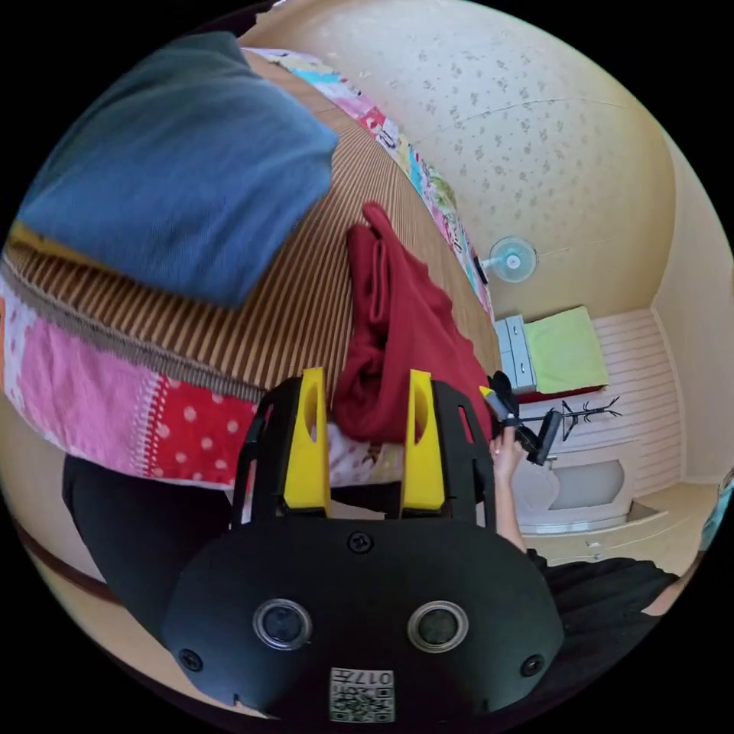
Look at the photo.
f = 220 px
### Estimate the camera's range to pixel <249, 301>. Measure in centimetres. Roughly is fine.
17 centimetres

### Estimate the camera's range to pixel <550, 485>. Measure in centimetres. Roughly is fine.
178 centimetres

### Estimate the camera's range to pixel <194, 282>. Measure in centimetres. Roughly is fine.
10 centimetres

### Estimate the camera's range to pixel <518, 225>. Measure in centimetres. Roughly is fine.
136 centimetres

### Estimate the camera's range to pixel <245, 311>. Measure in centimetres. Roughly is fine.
16 centimetres

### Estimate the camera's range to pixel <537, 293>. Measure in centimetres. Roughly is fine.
201 centimetres

